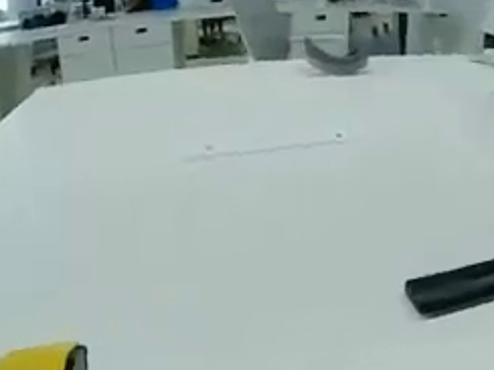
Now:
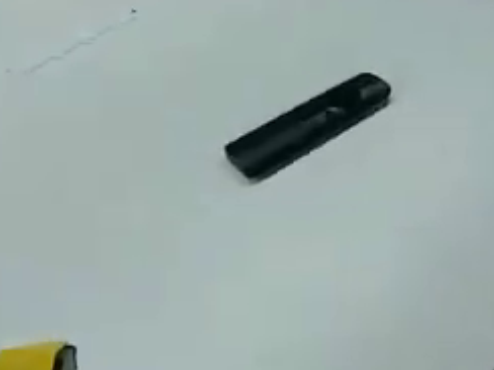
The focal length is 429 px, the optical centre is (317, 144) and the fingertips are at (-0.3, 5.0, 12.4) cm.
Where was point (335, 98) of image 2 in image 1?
out of view
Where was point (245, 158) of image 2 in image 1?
[422, 296]
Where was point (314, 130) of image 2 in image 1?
[486, 288]
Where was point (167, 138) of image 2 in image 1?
[352, 259]
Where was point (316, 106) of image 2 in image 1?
[491, 267]
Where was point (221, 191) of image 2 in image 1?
[395, 319]
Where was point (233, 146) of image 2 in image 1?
[413, 283]
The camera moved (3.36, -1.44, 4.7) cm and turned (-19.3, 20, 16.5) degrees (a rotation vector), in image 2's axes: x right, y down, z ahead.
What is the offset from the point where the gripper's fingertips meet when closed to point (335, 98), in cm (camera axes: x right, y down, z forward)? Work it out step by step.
In image 1: out of view, so can't triangulate
Depth ~ 35.5 cm
Right of the camera = (x - centre x) * depth / focal length = (335 - 317) * 35.5 / 429 = 1.5 cm
Down from the camera = (y - centre y) * depth / focal length = (98 - 144) * 35.5 / 429 = -3.8 cm
Offset = (right, down, depth) - fingertips = (1.5, -3.8, 35.5) - (-0.3, 5.0, 12.4) = (1.8, -8.8, 23.1) cm
Would closing now pinch that exact spot? no
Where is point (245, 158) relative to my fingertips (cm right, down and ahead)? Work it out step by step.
In image 1: (422, 296)
Lens distortion: too large to triangulate
Depth ~ 31.0 cm
Right of the camera = (x - centre x) * depth / focal length = (245 - 317) * 31.0 / 429 = -5.2 cm
Down from the camera = (y - centre y) * depth / focal length = (158 - 144) * 31.0 / 429 = 1.0 cm
Offset = (right, down, depth) - fingertips = (-5.2, 1.0, 31.0) - (-0.3, 5.0, 12.4) = (-4.9, -4.0, 18.6) cm
Would closing now pinch that exact spot? no
